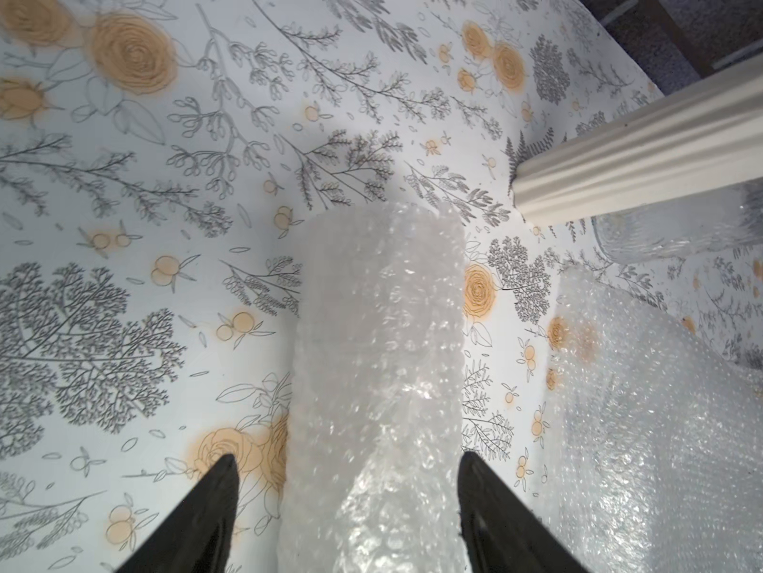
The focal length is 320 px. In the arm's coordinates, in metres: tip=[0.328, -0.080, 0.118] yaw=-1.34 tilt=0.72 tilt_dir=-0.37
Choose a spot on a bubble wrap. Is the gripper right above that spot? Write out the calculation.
Bubble wrap: at (369, 500)
Spot straight below the gripper: (266, 396)
Error right in the picture ~ 0.026 m
Error up in the picture ~ -0.027 m
Picture right, in the arm's axes = (cos(yaw), sin(yaw)) = (cos(-1.34), sin(-1.34)) = (0.229, -0.973)
Picture up, in the arm's axes = (-sin(yaw), cos(yaw)) = (0.973, 0.229)
Move = error right * picture right + error up * picture up = 0.026 * (0.229, -0.973) + (-0.027) * (0.973, 0.229) = (-0.020, -0.031) m
Goal = tip + move = (0.328, -0.080) + (-0.020, -0.031) = (0.308, -0.111) m
Distance to move = sqrt((-0.020)**2 + (-0.031)**2) = 0.037 m
Lined up (within 0.02 m)? 0.037 >= 0.02, so no
